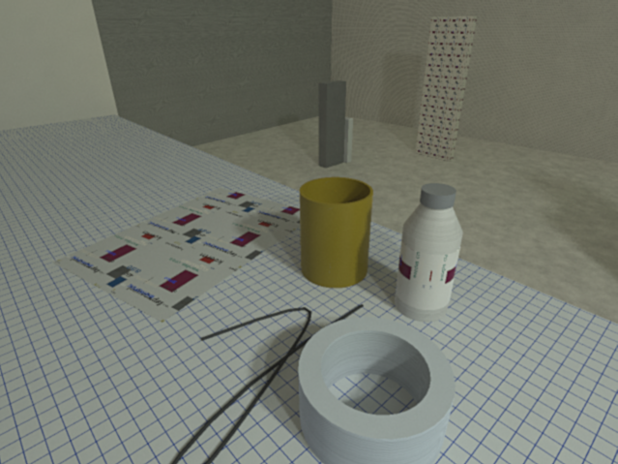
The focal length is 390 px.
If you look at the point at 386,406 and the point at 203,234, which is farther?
the point at 203,234

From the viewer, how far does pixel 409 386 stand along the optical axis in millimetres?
310

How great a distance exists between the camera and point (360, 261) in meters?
0.433

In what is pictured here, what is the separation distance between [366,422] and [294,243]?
1.023 ft

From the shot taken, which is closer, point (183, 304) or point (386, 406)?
point (386, 406)

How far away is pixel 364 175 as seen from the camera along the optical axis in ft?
8.474

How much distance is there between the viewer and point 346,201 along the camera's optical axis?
46.8cm

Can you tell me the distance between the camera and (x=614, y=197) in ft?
7.325

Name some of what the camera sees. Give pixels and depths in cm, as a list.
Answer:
- bottle [428, 255]: 35.2 cm
- mug [335, 231]: 40.4 cm

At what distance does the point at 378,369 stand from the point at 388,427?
0.093 meters

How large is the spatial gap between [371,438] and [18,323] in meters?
0.367

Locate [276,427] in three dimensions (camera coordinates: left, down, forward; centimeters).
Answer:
(2.4, 14.4, 28.7)

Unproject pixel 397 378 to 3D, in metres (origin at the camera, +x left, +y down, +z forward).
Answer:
(-0.073, 0.119, 0.319)

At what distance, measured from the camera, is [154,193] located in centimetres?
69.0

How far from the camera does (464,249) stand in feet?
5.698

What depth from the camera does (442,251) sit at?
0.349 m

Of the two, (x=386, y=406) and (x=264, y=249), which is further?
(x=264, y=249)

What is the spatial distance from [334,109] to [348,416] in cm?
251.6
